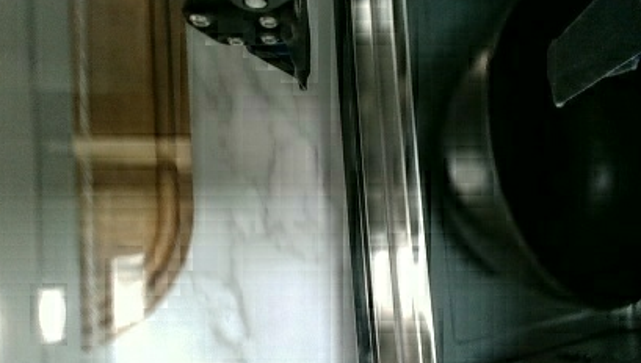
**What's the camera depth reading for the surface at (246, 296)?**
250 mm

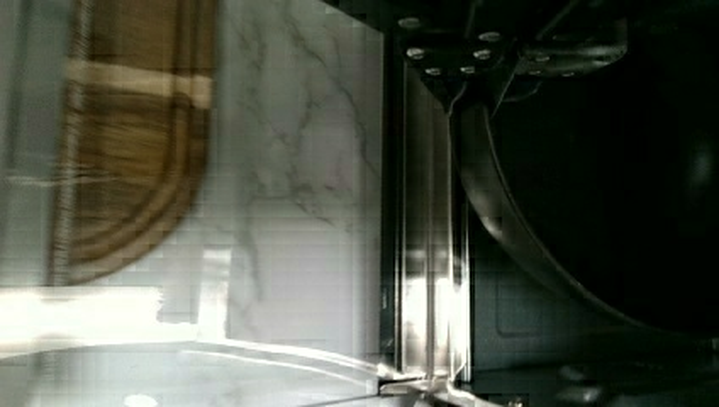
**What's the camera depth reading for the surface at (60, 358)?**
204 mm

